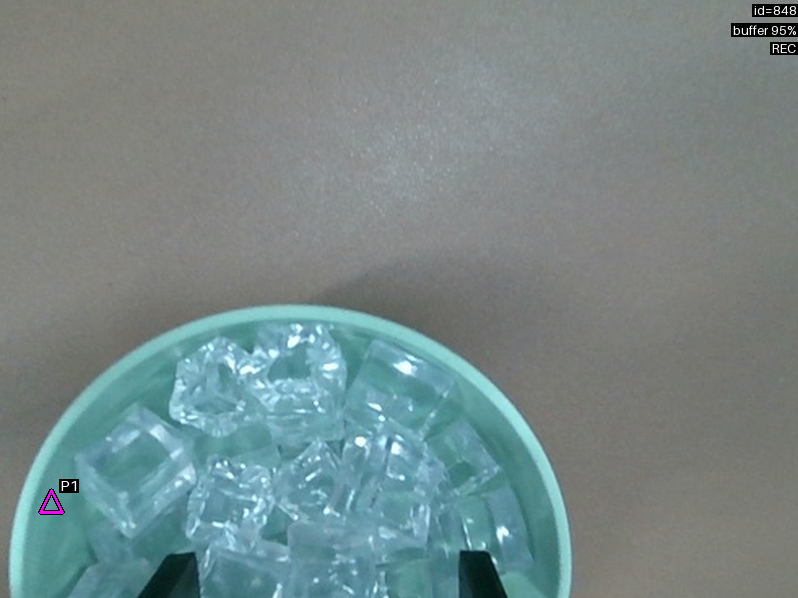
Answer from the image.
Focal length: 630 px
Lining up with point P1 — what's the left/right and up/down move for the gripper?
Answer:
Shift 67 millimetres left and 23 millimetres up.
